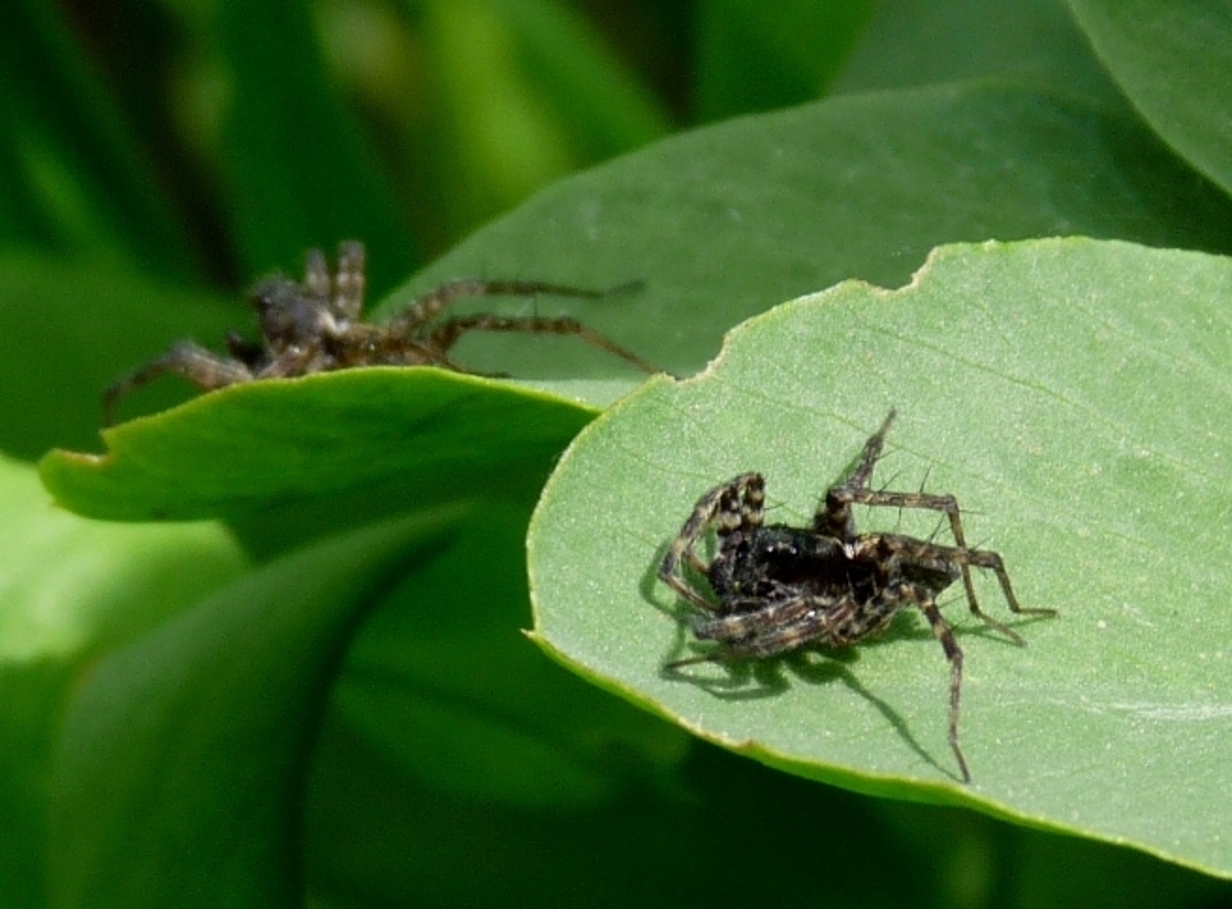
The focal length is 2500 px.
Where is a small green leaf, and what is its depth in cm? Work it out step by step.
Pixel: (322, 450)
Edges: (44, 477), (593, 413)
Size in the image = √((593 - 44)² + (477 - 413)²) = 553 px
Physical size ≈ 1.4 cm
Depth = focal length · physical size / size in the image = 2500 · 1.4 / 553 = 6.3 cm
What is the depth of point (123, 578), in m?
0.082
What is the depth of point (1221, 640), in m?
0.061
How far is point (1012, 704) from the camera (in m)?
0.061
